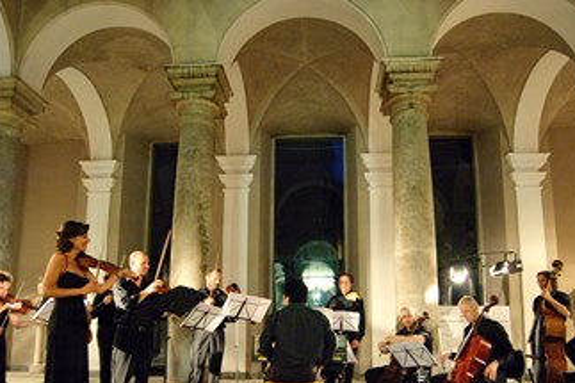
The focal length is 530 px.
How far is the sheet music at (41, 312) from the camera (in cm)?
524.2
